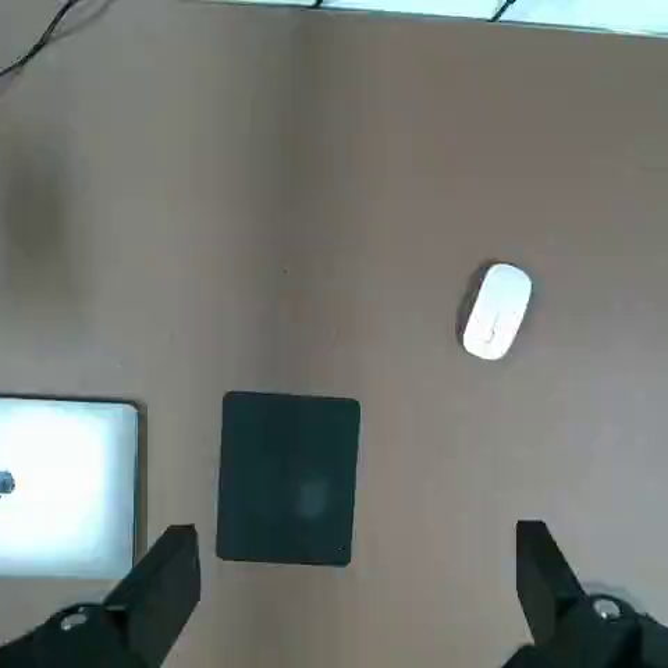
If this photo were flipped vertically, which side of the mouse would the laptop appear on, left or right? left
If you're looking at the mouse in the image and want to look at the laptop next, which way do you shift your gaze, left or right? left
